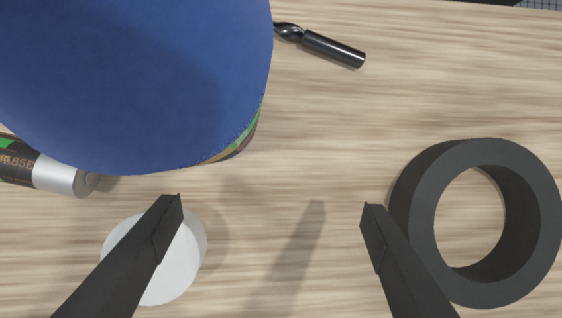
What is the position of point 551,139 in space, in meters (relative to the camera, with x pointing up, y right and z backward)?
(0.015, 0.206, -0.199)

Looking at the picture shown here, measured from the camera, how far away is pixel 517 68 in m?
0.195

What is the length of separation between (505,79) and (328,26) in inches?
5.46

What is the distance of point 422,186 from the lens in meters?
0.161

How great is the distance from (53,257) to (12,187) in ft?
0.158

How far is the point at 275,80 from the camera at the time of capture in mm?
174

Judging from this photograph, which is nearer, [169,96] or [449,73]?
[169,96]

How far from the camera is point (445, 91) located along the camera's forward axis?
18.9 cm

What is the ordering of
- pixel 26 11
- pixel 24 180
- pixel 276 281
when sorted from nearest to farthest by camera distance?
pixel 26 11 < pixel 24 180 < pixel 276 281

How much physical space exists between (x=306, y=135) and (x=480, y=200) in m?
0.138

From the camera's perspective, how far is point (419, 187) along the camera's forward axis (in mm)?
161

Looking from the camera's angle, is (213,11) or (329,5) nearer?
(213,11)

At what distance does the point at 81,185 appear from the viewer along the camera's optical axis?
0.472ft

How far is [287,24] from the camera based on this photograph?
6.57 inches

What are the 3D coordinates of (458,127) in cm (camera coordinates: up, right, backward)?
(2.3, 12.9, -19.0)

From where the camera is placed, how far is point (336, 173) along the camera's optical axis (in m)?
0.180

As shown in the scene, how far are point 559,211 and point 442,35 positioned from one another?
14.2 centimetres
